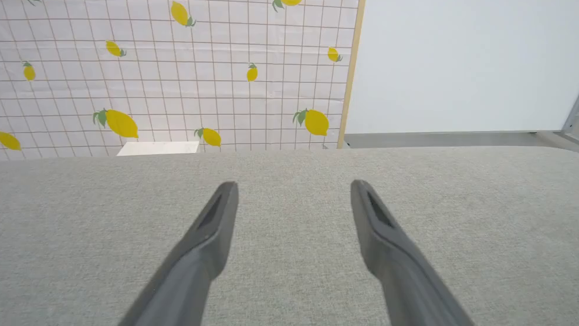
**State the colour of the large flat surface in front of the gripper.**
The surface is grey.

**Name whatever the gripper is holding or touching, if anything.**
Nothing, it's empty.

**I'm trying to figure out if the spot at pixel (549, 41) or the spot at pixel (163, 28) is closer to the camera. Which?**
the spot at pixel (163, 28)

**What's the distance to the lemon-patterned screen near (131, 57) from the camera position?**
75.5 centimetres

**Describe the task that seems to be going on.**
No clear task is visible; the open gripper is just facing an empty surface.

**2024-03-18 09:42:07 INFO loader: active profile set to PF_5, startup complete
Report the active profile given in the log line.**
The active profile is PF_5.

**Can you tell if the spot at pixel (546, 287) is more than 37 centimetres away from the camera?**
no

